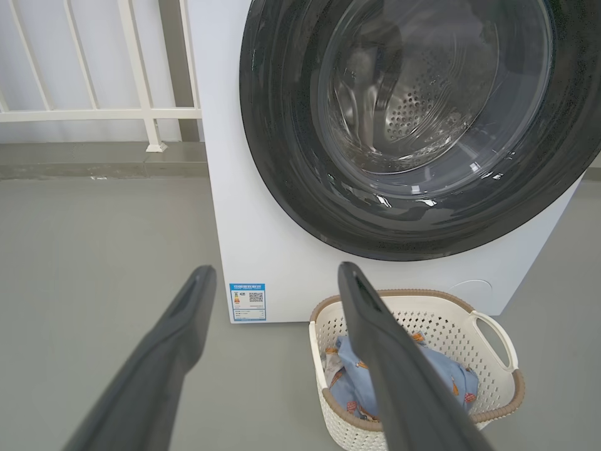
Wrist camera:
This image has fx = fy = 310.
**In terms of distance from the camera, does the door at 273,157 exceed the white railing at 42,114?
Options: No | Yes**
No

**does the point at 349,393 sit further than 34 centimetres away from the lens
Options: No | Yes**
Yes

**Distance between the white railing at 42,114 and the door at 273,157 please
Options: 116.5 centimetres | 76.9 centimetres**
116.5 centimetres

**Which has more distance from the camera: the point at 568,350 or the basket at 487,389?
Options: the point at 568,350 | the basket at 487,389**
the point at 568,350

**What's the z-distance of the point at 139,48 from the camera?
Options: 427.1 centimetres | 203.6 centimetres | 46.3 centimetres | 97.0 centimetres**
97.0 centimetres

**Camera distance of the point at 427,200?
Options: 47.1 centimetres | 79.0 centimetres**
47.1 centimetres

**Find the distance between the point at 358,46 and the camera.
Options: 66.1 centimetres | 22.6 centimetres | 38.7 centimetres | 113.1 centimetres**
38.7 centimetres

